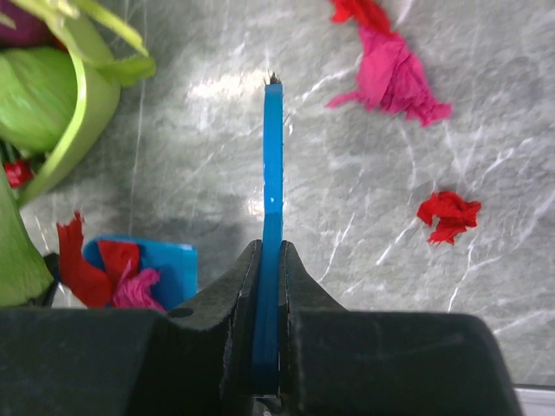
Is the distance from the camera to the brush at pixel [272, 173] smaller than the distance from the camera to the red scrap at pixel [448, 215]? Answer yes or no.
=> Yes.
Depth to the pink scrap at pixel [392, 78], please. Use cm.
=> Depth: 27.3 centimetres.
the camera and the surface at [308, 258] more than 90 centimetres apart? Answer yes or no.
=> No.
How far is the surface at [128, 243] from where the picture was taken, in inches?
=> I'd estimate 12.0 inches.
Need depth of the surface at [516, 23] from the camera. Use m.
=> It's about 0.254 metres away.
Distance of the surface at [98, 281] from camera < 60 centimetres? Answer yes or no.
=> Yes.
